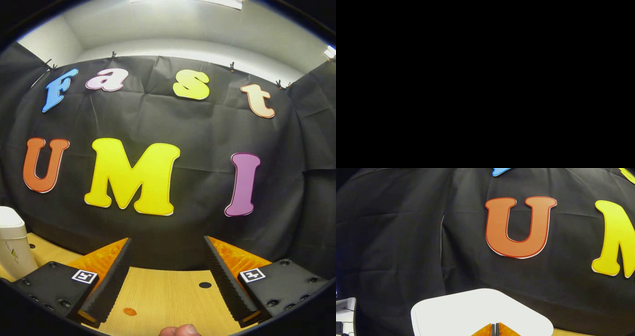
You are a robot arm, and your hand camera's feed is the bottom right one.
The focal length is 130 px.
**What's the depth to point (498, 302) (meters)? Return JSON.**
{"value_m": 0.239}

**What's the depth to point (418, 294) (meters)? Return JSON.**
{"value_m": 0.606}

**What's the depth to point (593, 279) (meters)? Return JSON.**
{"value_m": 0.281}

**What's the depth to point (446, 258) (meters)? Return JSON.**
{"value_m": 0.673}

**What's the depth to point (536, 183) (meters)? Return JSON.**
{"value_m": 0.419}

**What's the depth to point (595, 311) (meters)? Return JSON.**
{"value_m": 0.257}

